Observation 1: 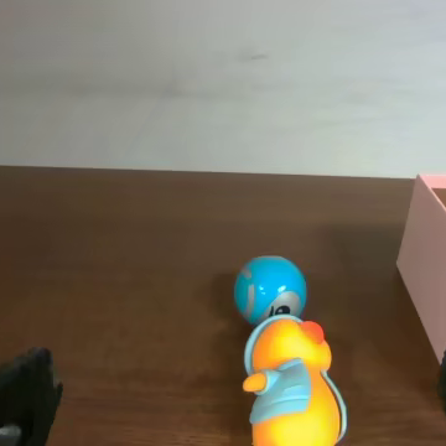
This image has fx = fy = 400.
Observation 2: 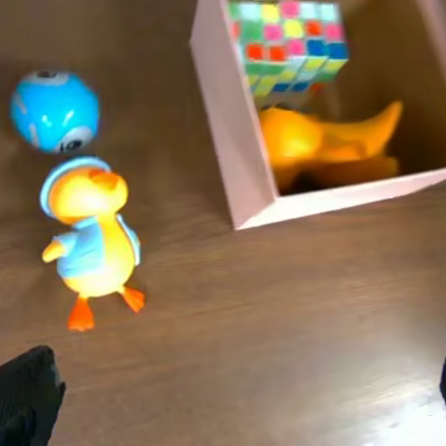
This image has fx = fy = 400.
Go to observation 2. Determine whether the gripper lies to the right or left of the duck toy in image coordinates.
right
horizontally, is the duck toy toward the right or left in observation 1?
right
